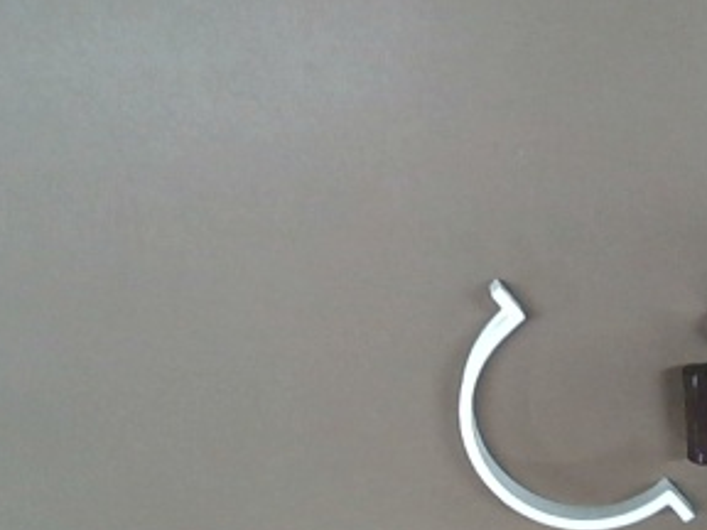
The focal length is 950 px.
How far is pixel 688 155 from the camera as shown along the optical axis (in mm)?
573

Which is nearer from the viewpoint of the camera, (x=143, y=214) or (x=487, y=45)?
(x=487, y=45)

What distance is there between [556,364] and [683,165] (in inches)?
5.95

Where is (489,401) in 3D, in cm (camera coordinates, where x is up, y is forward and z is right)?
(-9.0, 62.0, 9.1)

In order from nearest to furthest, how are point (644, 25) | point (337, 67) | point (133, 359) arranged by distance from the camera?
point (644, 25) < point (337, 67) < point (133, 359)

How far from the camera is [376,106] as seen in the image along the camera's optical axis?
0.604 metres

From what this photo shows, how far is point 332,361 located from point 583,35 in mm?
263

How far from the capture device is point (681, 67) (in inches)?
22.29

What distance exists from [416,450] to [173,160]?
24.5cm

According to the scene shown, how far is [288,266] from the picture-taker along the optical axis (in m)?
0.630

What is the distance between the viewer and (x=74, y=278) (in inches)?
25.86

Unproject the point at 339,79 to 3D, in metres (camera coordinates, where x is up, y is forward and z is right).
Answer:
(0.115, 0.605, -0.006)

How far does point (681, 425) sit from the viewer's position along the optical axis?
0.599m

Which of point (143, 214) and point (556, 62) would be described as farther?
point (143, 214)

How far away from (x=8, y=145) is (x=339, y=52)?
22.3cm

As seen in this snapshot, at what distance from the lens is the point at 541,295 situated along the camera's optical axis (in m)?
0.603

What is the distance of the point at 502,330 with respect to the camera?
0.594 metres

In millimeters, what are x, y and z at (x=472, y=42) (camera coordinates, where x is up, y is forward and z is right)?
(137, 587, 74)

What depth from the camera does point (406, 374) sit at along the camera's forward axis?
2.057ft

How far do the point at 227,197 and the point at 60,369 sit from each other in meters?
0.166

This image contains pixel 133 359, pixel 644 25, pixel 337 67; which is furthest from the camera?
pixel 133 359

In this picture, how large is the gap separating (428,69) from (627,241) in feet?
0.540
